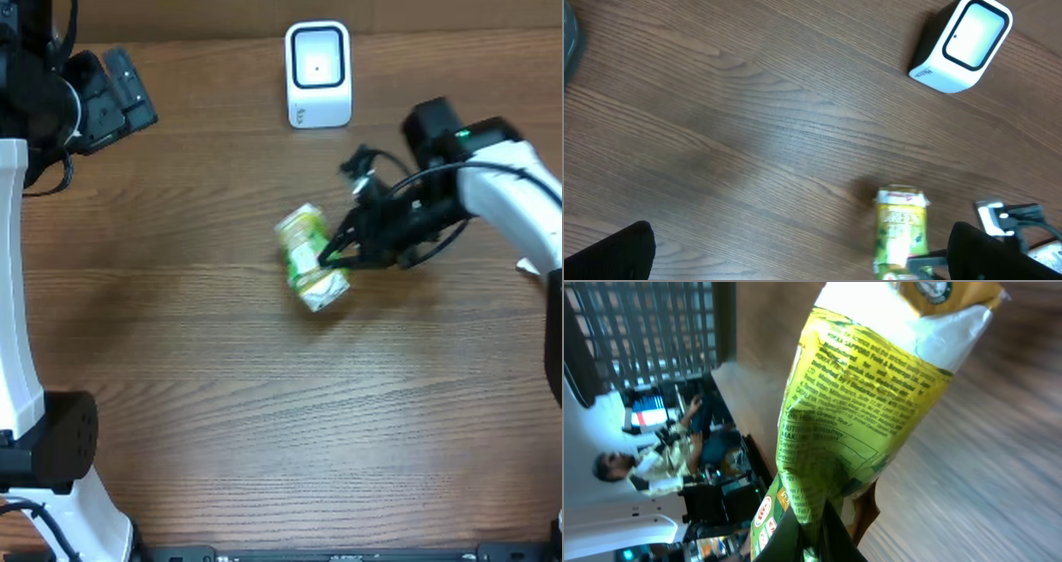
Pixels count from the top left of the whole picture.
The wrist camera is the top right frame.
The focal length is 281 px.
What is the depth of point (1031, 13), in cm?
49.6
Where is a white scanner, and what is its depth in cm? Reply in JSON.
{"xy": [963, 43], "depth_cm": 39.4}
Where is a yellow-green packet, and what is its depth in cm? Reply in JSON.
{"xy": [900, 236], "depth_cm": 33.8}
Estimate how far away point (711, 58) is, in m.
0.40
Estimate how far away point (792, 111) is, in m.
0.42
